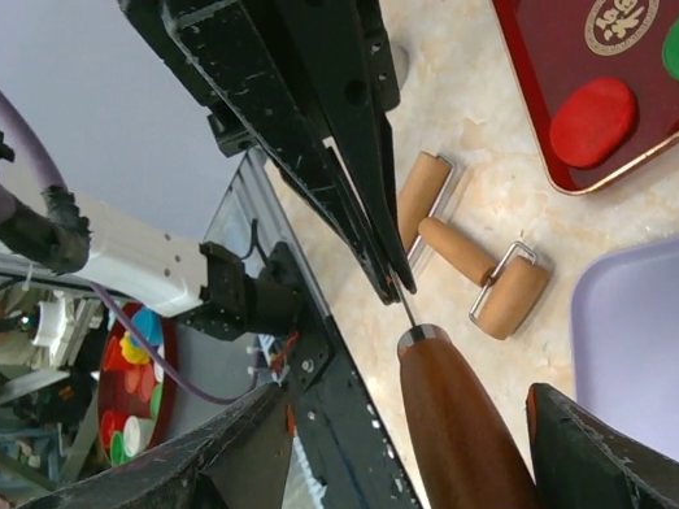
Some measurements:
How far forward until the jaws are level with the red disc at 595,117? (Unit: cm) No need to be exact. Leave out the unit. 28
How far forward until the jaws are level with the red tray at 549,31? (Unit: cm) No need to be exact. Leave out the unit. 38
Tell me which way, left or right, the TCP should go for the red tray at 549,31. right
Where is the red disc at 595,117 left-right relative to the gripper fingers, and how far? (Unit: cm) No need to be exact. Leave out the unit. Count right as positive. 13
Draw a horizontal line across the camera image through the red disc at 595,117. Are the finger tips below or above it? below
